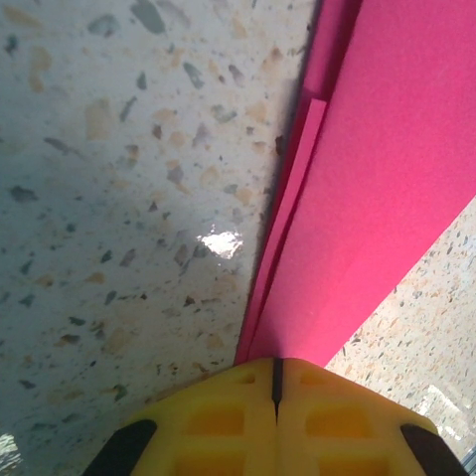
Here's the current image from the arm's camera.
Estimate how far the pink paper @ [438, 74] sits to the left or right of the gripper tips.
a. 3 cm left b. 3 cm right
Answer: b
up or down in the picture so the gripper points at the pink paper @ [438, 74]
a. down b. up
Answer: b
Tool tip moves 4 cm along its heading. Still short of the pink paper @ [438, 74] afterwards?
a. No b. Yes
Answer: a
